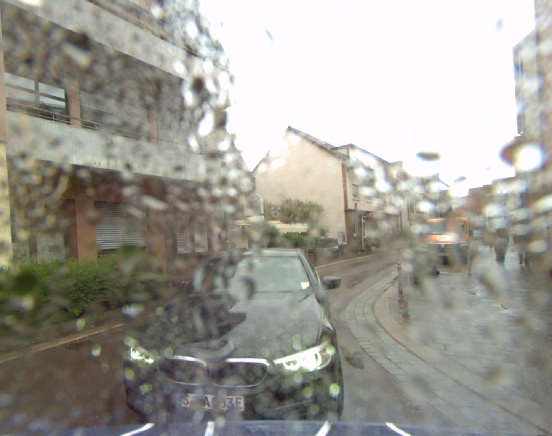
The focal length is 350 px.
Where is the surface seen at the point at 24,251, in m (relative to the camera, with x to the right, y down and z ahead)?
(-6.81, 0.88, 8.28)

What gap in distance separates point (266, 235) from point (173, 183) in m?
7.88

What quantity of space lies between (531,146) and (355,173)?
43.4 feet

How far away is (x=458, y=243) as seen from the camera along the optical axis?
18.0 meters

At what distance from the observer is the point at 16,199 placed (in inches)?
322

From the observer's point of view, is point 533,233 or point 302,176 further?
point 302,176

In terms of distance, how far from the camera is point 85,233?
9.79 metres

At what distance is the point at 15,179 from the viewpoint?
821 centimetres

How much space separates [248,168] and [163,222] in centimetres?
2026

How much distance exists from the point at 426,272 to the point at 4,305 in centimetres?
1110

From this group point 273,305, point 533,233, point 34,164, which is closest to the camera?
point 273,305

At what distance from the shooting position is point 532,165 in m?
18.2

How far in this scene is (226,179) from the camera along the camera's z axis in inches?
531

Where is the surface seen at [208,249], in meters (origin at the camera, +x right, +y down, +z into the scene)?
(-2.92, 1.31, 14.31)

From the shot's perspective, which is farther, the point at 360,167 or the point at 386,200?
the point at 386,200

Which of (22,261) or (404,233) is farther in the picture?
(404,233)

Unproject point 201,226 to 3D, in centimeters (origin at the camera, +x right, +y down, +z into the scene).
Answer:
(-322, 37, 1423)

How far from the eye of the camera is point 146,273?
300 inches

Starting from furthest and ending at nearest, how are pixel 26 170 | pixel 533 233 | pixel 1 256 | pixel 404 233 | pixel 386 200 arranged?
pixel 404 233, pixel 386 200, pixel 533 233, pixel 26 170, pixel 1 256

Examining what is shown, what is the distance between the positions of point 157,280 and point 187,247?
17.5 ft

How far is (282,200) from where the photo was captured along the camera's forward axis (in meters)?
31.8

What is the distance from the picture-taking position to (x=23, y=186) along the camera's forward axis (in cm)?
836

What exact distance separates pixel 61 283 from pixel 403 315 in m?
6.33
